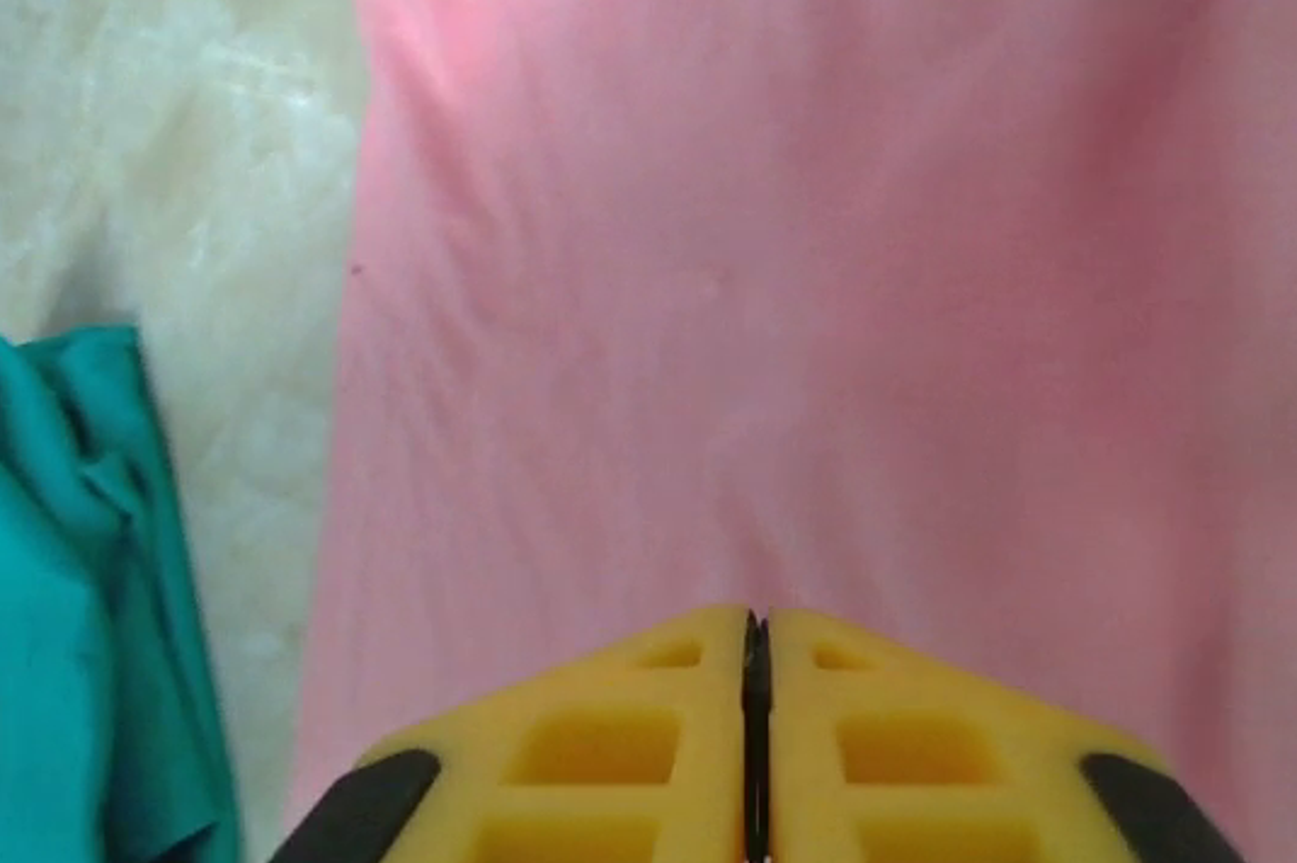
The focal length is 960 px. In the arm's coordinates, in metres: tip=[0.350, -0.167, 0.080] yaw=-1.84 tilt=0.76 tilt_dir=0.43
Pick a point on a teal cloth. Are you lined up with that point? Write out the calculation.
Teal cloth: at (115, 784)
Going straight down, the gripper lands at: (979, 559)
Offset right in the image ≈ -0.235 m
Offset up in the image ≈ -0.079 m
Image right, in the arm's axes = (cos(yaw), sin(yaw)) = (cos(-1.84), sin(-1.84)) = (-0.266, -0.964)
Image up, in the arm's axes = (-sin(yaw), cos(yaw)) = (0.964, -0.266)
Move = offset right · image right + offset up · image up = -0.235 · (-0.266, -0.964) + (-0.079) · (0.964, -0.266) = (-0.014, 0.248) m
Goal = tip + move = (0.350, -0.167) + (-0.014, 0.248) = (0.336, 0.081) m
Length of the move = √((-0.014)² + 0.248²) = 0.248 m
Lined up (within 0.02 m)? 0.248 ≥ 0.02, so no
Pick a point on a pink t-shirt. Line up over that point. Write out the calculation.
Pink t-shirt: at (927, 139)
Going straight down, the gripper lands at: (979, 559)
Offset right in the image ≈ -0.007 m
Offset up in the image ≈ 0.068 m
Image right, in the arm's axes = (cos(yaw), sin(yaw)) = (cos(-1.84), sin(-1.84)) = (-0.266, -0.964)
Image up, in the arm's axes = (-sin(yaw), cos(yaw)) = (0.964, -0.266)
Move = offset right · image right + offset up · image up = -0.007 · (-0.266, -0.964) + 0.068 · (0.964, -0.266) = (0.067, -0.011) m
Goal = tip + move = (0.350, -0.167) + (0.067, -0.011) = (0.417, -0.178) m
Length of the move = √(0.067² + (-0.011)²) = 0.068 m
Lined up already (within 0.02 m)? 0.068 ≥ 0.02, so no
